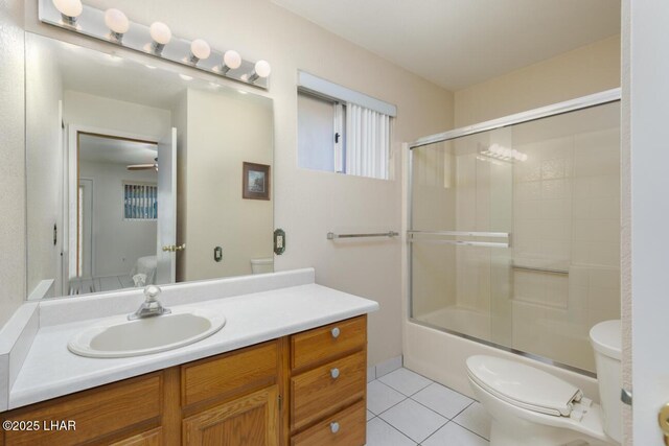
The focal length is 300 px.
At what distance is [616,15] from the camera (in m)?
1.82

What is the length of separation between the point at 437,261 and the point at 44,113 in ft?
8.37

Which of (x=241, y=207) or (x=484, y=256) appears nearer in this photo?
(x=241, y=207)

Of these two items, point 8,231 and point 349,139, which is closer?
point 8,231

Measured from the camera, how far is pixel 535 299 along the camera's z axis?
7.09ft

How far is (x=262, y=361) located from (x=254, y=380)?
0.07 meters

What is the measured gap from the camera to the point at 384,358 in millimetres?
2311

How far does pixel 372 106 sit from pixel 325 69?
1.45 feet

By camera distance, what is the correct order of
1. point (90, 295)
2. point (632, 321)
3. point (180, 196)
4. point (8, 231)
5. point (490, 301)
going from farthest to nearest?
1. point (490, 301)
2. point (180, 196)
3. point (90, 295)
4. point (8, 231)
5. point (632, 321)

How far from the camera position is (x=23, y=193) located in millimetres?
1067

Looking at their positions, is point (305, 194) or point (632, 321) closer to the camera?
point (632, 321)

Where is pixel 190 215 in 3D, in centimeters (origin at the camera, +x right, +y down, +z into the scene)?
(-71, -4, 149)

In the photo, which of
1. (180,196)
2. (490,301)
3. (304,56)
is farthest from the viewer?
(490,301)

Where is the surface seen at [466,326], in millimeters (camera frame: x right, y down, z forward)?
(1032, 808, 2350)

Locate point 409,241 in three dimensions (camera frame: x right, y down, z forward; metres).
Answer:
(0.61, 0.15, 2.44)

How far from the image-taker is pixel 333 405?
4.36 ft

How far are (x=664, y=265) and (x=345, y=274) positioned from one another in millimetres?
1737

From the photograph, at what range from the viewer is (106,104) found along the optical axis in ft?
4.20

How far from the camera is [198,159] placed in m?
1.52

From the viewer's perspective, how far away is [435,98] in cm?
277

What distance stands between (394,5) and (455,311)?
229cm

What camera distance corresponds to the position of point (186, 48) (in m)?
1.44

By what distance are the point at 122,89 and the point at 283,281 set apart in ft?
3.89
